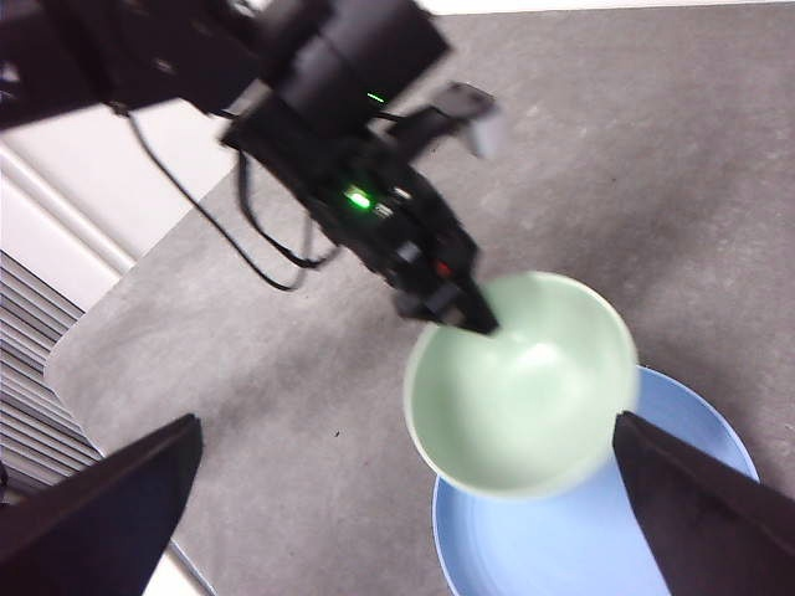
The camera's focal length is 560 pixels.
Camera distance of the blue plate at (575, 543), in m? 0.361 m.
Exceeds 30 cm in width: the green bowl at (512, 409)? No.
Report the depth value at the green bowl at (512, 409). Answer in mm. 343 mm.
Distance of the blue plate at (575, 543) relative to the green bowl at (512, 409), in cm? 10.1 cm.
